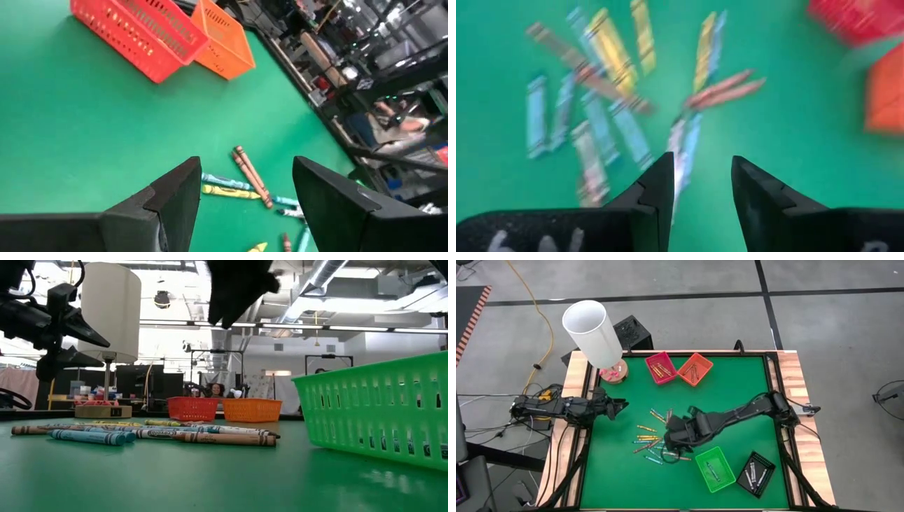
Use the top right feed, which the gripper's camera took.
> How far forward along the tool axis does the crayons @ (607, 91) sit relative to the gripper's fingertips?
about 16.0 centimetres
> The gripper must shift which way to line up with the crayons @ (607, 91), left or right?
left
